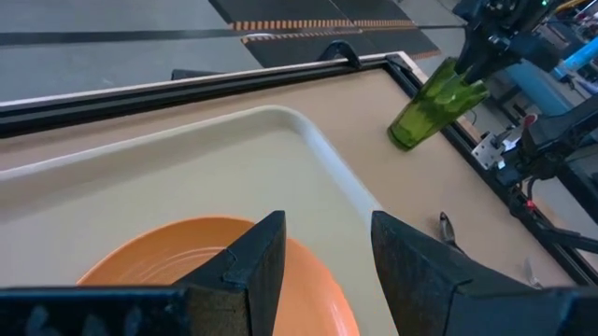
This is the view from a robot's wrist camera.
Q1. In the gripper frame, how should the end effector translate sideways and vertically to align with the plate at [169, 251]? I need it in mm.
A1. 128 mm left; 102 mm down.

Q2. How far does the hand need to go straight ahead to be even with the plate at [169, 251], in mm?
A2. Approx. 130 mm.

